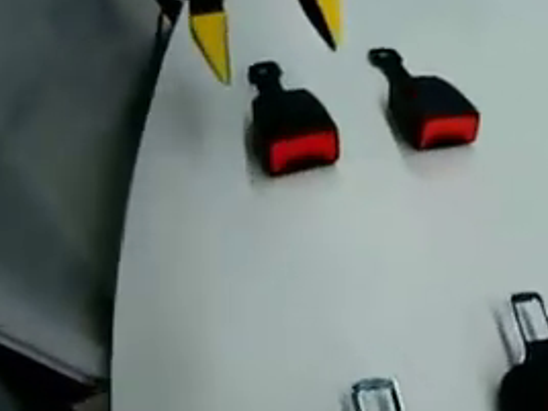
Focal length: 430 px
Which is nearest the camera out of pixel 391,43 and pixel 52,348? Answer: pixel 52,348
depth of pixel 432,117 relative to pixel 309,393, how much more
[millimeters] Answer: 89 millimetres
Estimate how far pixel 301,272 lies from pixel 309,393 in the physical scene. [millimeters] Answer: 68 millimetres
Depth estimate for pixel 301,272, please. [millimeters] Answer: 234 millimetres
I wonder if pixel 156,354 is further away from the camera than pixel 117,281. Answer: no
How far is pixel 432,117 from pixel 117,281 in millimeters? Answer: 226 millimetres
